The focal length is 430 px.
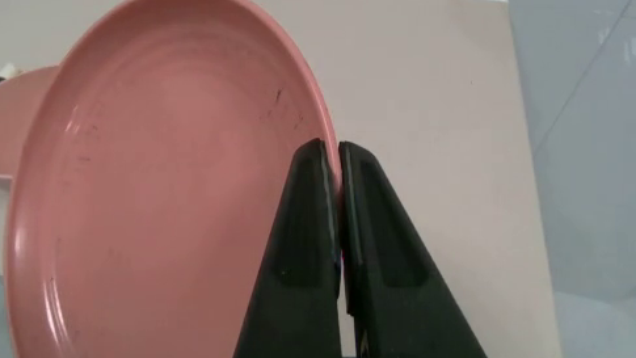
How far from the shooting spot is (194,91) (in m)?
0.172

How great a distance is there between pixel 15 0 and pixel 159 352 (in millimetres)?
757

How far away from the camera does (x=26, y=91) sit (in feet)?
1.329

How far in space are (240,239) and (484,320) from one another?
11.21 inches

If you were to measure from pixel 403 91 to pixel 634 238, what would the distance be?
847 mm

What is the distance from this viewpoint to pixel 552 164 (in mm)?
930

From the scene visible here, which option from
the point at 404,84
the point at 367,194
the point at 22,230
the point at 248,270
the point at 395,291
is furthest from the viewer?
the point at 404,84

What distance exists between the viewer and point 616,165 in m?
0.899

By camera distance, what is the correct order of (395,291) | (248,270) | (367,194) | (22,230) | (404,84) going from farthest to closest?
(404,84)
(22,230)
(248,270)
(367,194)
(395,291)

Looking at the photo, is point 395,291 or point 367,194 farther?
point 367,194

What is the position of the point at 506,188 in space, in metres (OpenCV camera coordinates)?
(0.202, 0.009, 0.469)

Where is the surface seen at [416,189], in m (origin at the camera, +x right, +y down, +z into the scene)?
(0.104, 0.010, 0.460)

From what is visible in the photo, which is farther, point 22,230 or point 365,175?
point 22,230

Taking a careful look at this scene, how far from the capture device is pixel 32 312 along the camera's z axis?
18.2cm

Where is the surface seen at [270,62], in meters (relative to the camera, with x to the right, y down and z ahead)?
(-0.017, -0.041, 0.150)

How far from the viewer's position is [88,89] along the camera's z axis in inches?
7.49

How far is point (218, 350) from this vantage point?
15.2 centimetres

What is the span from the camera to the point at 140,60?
0.592 ft

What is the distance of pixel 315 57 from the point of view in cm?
59.5

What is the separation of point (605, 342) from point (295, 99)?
56.31 inches

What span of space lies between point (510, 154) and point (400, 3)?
0.326 metres

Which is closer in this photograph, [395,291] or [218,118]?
[395,291]

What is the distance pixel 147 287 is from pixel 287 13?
56.9 cm
